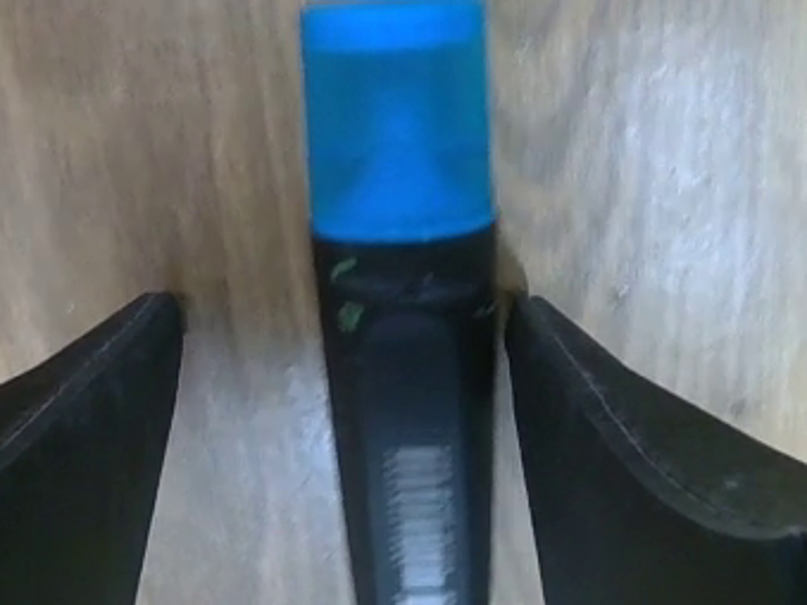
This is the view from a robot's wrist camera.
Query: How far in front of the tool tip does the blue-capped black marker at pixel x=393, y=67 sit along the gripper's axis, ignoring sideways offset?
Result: 0.014 meters.
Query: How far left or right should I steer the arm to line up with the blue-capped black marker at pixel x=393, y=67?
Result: Right 0.008 meters.
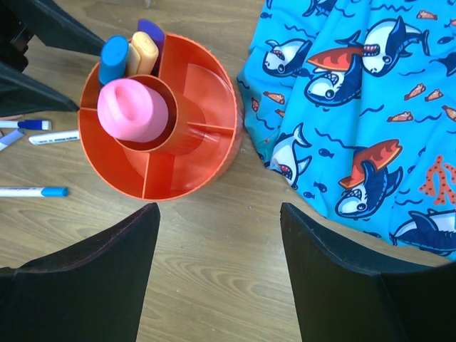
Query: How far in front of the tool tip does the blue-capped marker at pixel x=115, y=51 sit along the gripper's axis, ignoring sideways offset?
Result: 0.109 meters.
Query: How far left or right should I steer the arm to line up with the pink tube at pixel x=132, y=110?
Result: Left 0.058 meters.
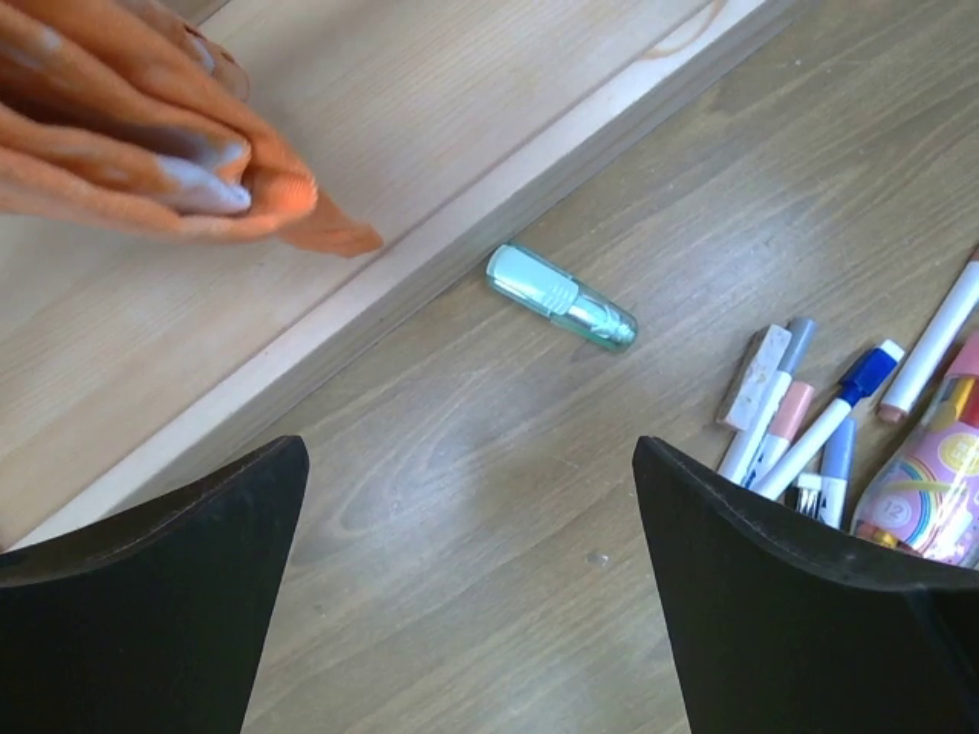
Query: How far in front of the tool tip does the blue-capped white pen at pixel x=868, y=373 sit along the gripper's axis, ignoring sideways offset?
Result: 0.107 meters.
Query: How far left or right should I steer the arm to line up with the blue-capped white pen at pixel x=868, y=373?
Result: Right 0.191 meters.
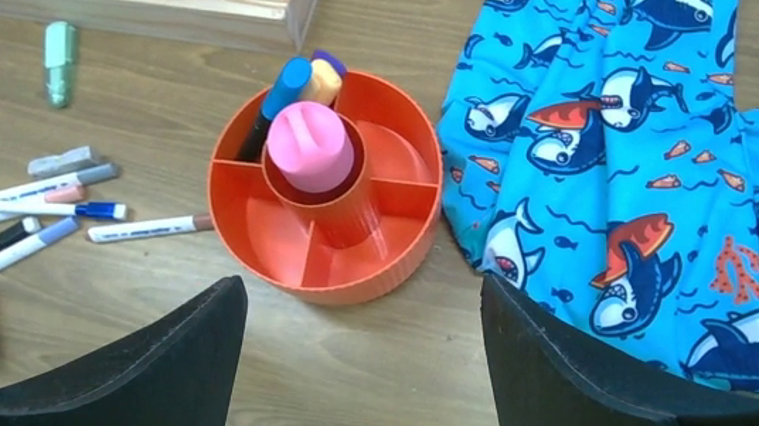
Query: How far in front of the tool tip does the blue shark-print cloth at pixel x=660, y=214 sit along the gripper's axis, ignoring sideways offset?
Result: 0.154 meters.
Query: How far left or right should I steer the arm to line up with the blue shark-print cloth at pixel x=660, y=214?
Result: Right 0.190 meters.
